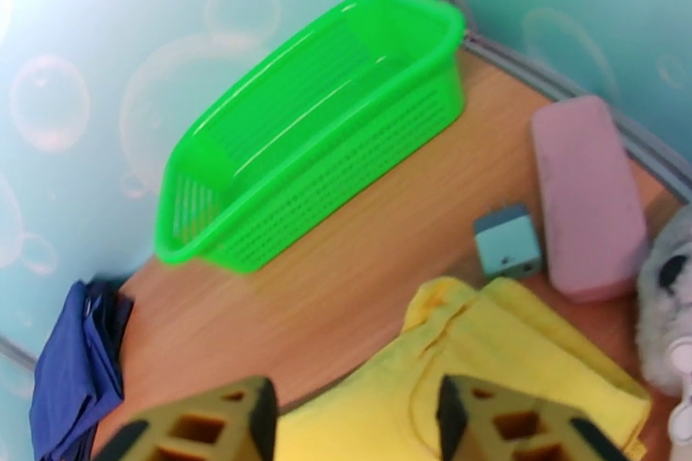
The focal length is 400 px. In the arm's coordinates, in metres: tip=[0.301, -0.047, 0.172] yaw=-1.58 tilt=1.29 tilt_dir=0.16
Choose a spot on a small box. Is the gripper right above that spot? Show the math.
Small box: at (506, 242)
Where the gripper would land: (495, 439)
Error right in the picture ≈ 0.033 m
Error up in the picture ≈ 0.119 m
Picture right, in the arm's axes = (cos(yaw), sin(yaw)) = (cos(-1.58), sin(-1.58)) = (-0.009, -1.000)
Picture up, in the arm's axes = (-sin(yaw), cos(yaw)) = (1.000, -0.009)
Move = error right * picture right + error up * picture up = 0.033 * (-0.009, -1.000) + 0.119 * (1.000, -0.009) = (0.119, -0.034) m
New position = tip + move = (0.301, -0.047) + (0.119, -0.034) = (0.420, -0.081) m
Length of the move = sqrt(0.119^2 + (-0.034)^2) = 0.124 m
Lined up (within 0.02 m)? 0.124 >= 0.02, so no
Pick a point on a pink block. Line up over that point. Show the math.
Pink block: at (588, 193)
Where the gripper would land: (495, 439)
Error right in the picture ≈ 0.096 m
Error up in the picture ≈ 0.126 m
Picture right, in the arm's axes = (cos(yaw), sin(yaw)) = (cos(-1.58), sin(-1.58)) = (-0.009, -1.000)
Picture up, in the arm's axes = (-sin(yaw), cos(yaw)) = (1.000, -0.009)
Move = error right * picture right + error up * picture up = 0.096 * (-0.009, -1.000) + 0.126 * (1.000, -0.009) = (0.125, -0.097) m
New position = tip + move = (0.301, -0.047) + (0.125, -0.097) = (0.426, -0.144) m
Length of the move = sqrt(0.125^2 + (-0.097)^2) = 0.158 m
Lined up before moving (within 0.02 m)? 0.158 >= 0.02, so no
